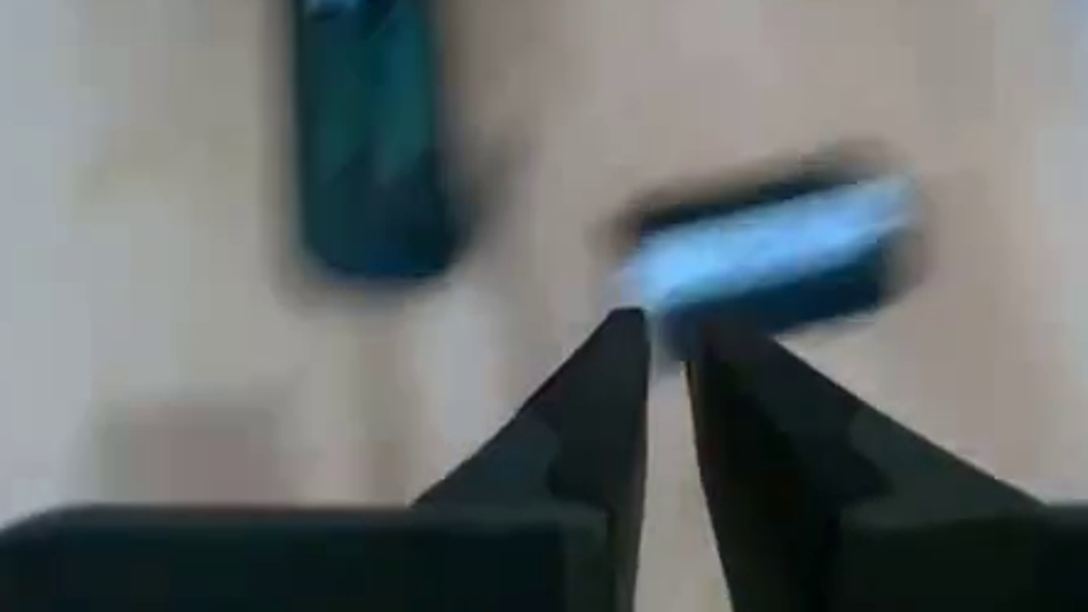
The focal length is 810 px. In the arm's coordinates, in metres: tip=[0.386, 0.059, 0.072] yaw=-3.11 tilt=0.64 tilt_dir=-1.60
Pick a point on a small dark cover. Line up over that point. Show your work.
Small dark cover: at (762, 249)
Going straight down, the gripper lands at: (628, 390)
Gap right in the picture ≈ 0.032 m
Gap up in the picture ≈ 0.034 m
Picture right, in the arm's axes = (cos(yaw), sin(yaw)) = (cos(-3.11), sin(-3.11)) = (-1.000, -0.032)
Picture up, in the arm's axes = (-sin(yaw), cos(yaw)) = (0.032, -1.000)
Move = gap right × picture right + gap up × picture up = 0.032 × (-1.000, -0.032) + 0.034 × (0.032, -1.000) = (-0.031, -0.035) m
Target = tip + move = (0.386, 0.059) + (-0.031, -0.035) = (0.355, 0.024) m
Distance to move = √((-0.031)² + (-0.035)²) = 0.047 m
Lined up before moving (within 0.02 m)? 0.047 ≥ 0.02, so no
